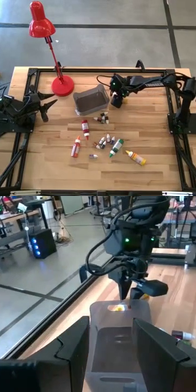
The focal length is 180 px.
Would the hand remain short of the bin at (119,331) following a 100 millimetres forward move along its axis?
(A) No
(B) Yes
B
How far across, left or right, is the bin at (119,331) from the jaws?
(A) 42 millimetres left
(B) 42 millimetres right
B
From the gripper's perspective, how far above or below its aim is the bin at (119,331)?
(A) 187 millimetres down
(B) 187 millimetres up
A
